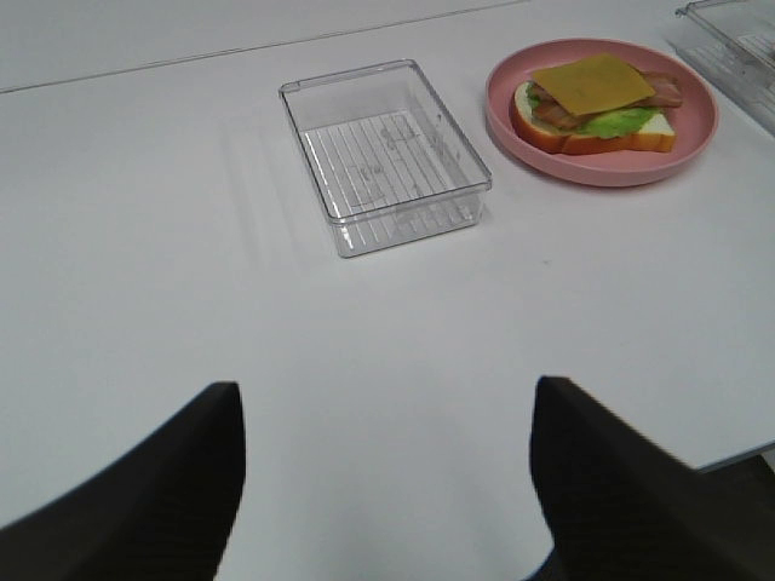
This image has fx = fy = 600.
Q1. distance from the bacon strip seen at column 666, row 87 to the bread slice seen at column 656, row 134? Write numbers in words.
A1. sixty-five millimetres

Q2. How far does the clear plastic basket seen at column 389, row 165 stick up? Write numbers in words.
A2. forty-seven millimetres

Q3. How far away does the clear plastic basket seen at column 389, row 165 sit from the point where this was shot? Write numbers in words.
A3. five hundred fifty-one millimetres

